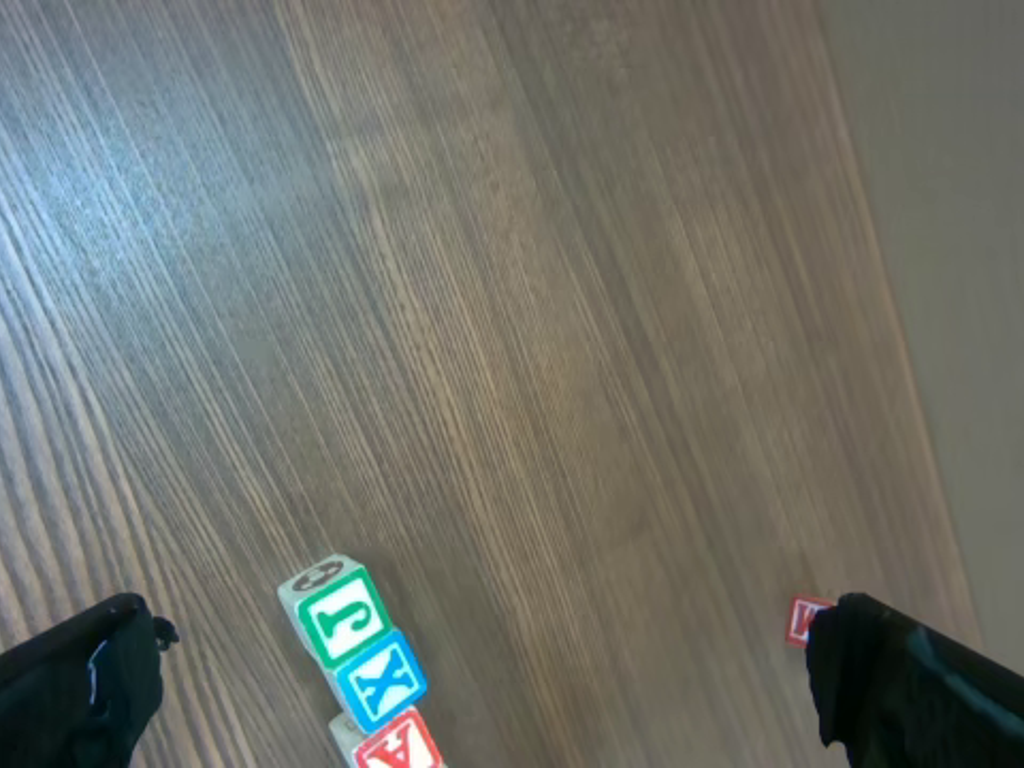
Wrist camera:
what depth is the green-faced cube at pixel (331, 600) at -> 258 mm.
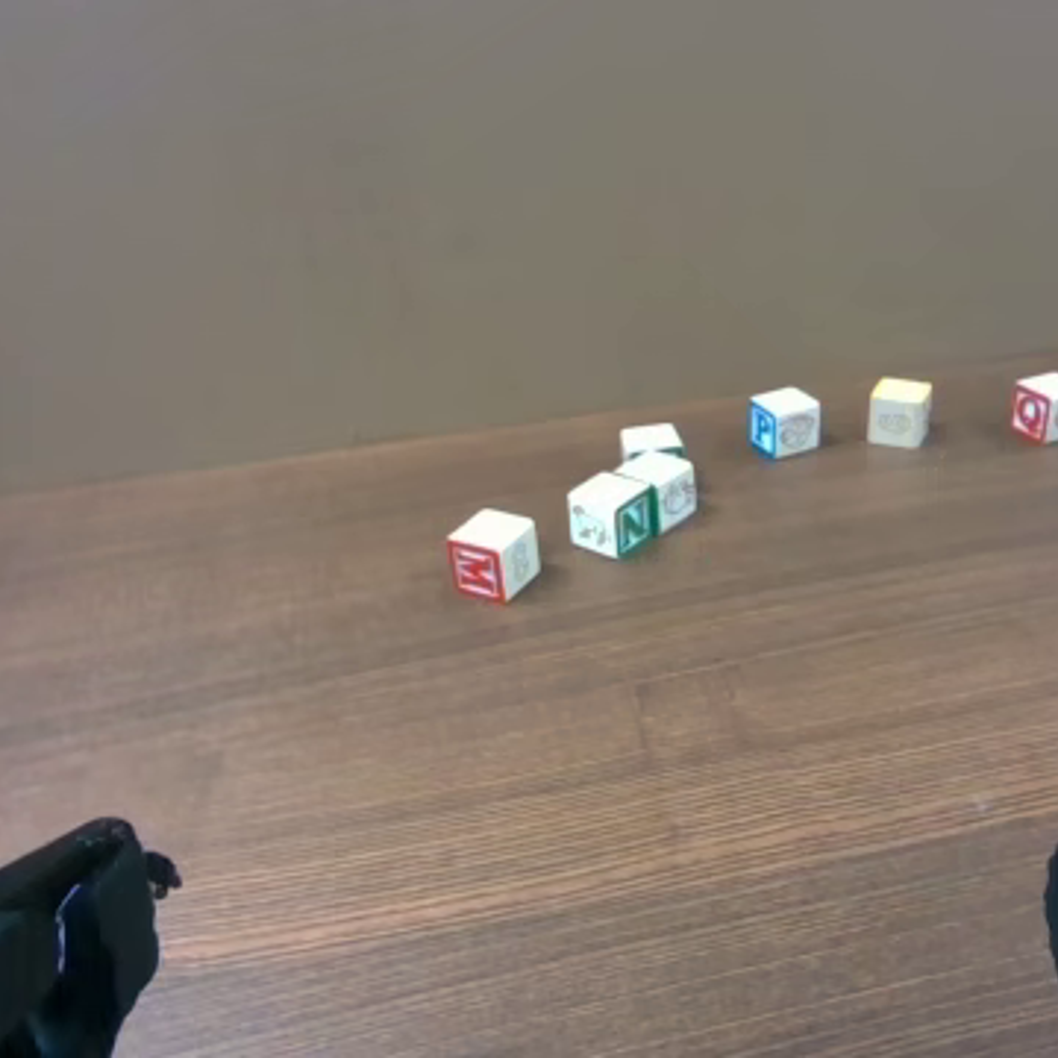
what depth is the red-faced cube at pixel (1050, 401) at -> 531 mm.
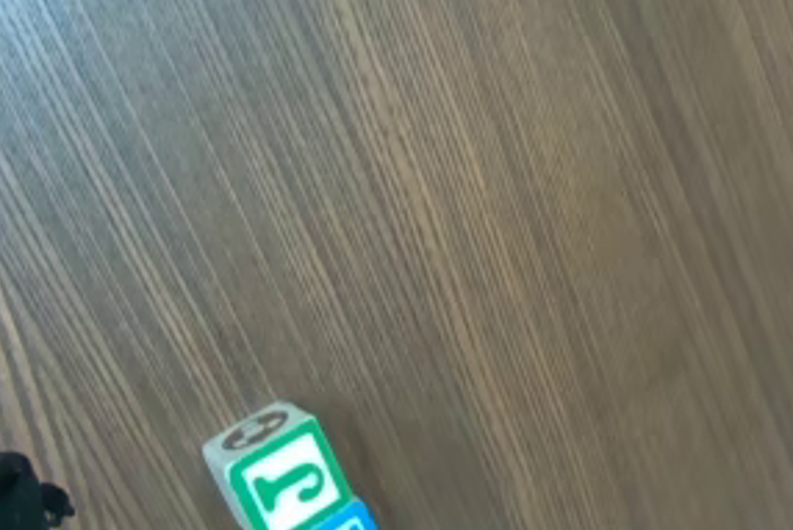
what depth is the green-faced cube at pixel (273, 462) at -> 258 mm.
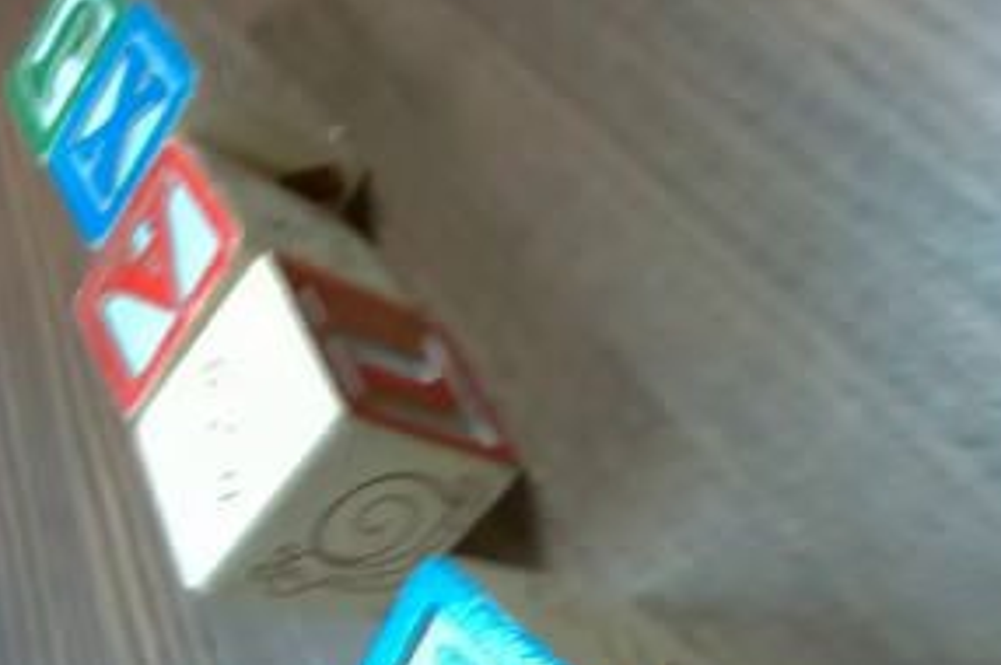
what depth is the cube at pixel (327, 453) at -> 122 mm.
